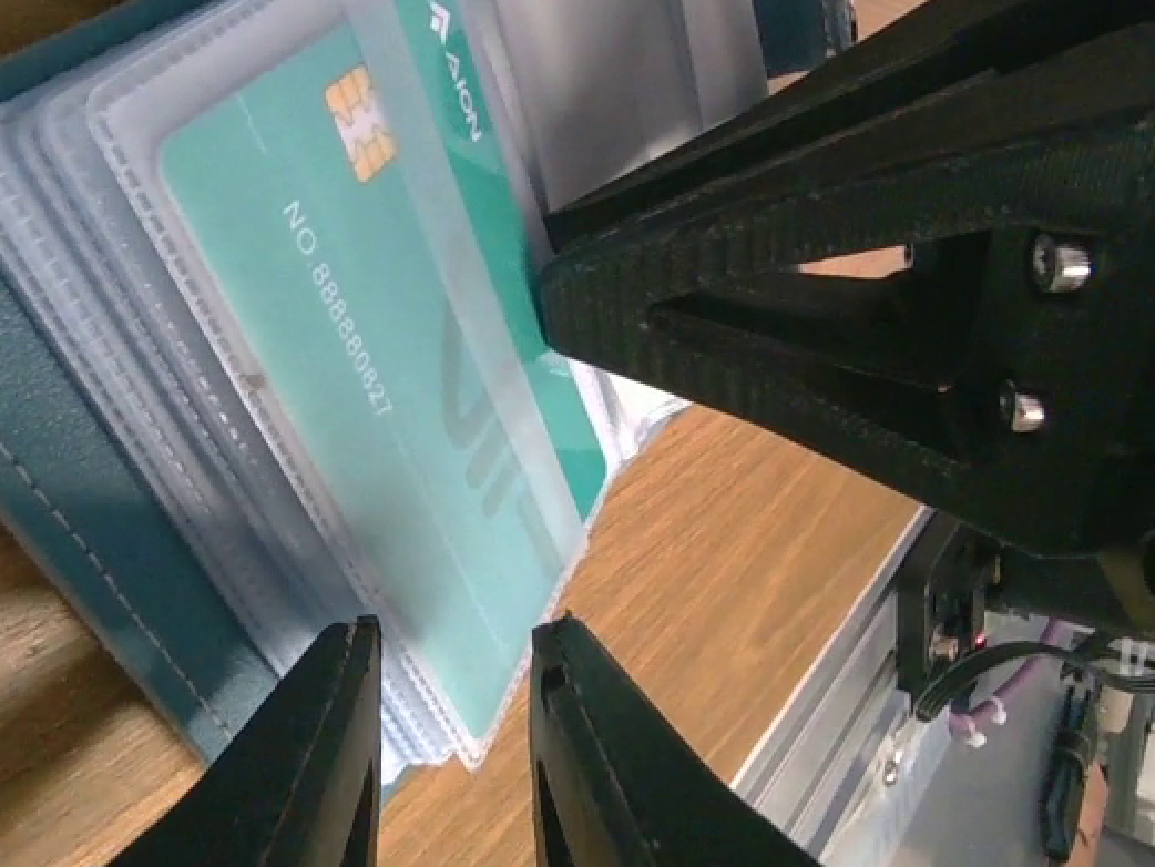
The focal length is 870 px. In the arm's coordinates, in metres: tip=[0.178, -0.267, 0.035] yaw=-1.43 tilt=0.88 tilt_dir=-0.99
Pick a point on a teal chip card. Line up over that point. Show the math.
Teal chip card: at (287, 178)
Spot straight below the gripper: (387, 647)
Gap right in the image ≈ -0.012 m
Gap up in the image ≈ 0.054 m
Image right, in the arm's axes = (cos(yaw), sin(yaw)) = (cos(-1.43), sin(-1.43)) = (0.140, -0.990)
Image up, in the arm's axes = (-sin(yaw), cos(yaw)) = (0.990, 0.140)
Move = gap right * image right + gap up * image up = -0.012 * (0.140, -0.990) + 0.054 * (0.990, 0.140) = (0.052, 0.019) m
Goal = tip + move = (0.178, -0.267) + (0.052, 0.019) = (0.230, -0.248) m
Length of the move = sqrt(0.052^2 + 0.019^2) = 0.055 m
Lined up already (within 0.02 m)? 0.055 >= 0.02, so no
